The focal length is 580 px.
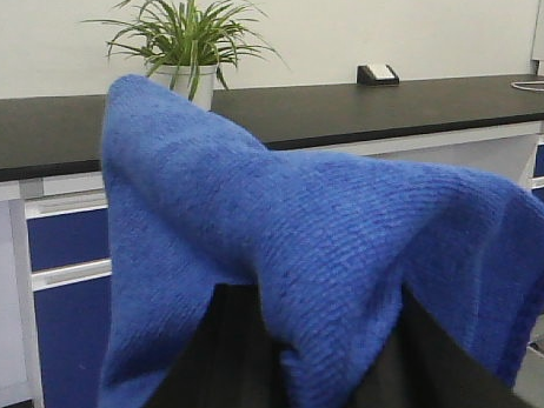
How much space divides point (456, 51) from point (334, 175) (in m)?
2.401

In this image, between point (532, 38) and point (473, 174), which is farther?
point (532, 38)

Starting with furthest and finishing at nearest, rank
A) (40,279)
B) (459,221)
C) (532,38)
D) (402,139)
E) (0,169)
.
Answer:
(532,38)
(402,139)
(40,279)
(0,169)
(459,221)

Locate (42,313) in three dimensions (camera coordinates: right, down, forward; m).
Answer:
(-0.451, 0.215, 1.208)

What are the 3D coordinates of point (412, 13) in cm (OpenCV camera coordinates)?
(52.7, -71.9, 214.4)

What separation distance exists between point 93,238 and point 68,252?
52 millimetres

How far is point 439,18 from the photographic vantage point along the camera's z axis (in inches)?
86.89

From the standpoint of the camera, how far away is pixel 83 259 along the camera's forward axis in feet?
3.971

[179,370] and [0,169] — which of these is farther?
[0,169]

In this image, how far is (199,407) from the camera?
0.078 metres

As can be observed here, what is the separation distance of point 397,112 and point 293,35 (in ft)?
1.768

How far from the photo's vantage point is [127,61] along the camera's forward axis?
1.805 metres

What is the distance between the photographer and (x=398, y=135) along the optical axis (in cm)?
144.2

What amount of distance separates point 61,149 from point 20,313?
549 millimetres

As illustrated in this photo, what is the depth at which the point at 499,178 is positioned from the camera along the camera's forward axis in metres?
0.114

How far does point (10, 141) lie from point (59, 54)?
1.898 feet

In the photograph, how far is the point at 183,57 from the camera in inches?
58.85

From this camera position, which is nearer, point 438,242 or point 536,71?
point 438,242

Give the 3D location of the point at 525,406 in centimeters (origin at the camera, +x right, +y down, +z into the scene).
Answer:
(3.1, 2.5, 7.3)

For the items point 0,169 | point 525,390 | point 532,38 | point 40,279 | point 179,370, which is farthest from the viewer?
point 532,38

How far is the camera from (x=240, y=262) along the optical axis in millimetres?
105

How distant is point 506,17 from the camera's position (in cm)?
237.9

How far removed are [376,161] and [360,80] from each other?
2099 mm
